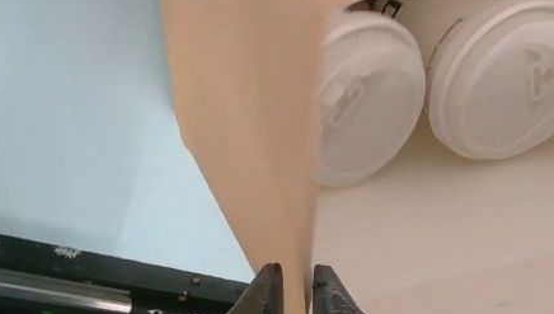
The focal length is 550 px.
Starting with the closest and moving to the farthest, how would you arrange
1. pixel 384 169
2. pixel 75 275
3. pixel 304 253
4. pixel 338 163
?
1. pixel 304 253
2. pixel 338 163
3. pixel 384 169
4. pixel 75 275

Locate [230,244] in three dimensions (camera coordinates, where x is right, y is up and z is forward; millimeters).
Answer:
(-36, -69, 427)

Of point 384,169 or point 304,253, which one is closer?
point 304,253

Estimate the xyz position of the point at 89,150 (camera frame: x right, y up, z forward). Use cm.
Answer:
(-12.6, 0.4, 37.7)

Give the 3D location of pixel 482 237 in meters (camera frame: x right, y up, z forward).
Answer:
(0.101, -0.039, 0.262)

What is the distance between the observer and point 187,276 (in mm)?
430

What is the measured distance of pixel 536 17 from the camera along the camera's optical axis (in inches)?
10.42

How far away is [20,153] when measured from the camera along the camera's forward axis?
0.36 metres

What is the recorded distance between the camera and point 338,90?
0.831 ft

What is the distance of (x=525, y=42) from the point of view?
0.27 meters

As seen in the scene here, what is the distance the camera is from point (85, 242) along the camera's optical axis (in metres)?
0.39

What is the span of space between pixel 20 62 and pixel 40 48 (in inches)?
0.57

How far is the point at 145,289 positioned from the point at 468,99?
11.15 inches

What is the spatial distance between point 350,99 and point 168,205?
195 mm

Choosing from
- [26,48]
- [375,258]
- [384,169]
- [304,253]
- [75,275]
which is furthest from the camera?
[75,275]

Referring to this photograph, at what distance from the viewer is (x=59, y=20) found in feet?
1.15

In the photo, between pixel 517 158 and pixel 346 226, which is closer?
pixel 346 226

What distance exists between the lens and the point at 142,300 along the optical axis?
1.385 feet

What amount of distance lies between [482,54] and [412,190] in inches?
3.06

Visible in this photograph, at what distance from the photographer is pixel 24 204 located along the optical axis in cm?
37.3

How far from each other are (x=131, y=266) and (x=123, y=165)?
83 millimetres

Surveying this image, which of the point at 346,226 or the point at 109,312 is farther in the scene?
the point at 109,312

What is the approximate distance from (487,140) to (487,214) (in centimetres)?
4.1
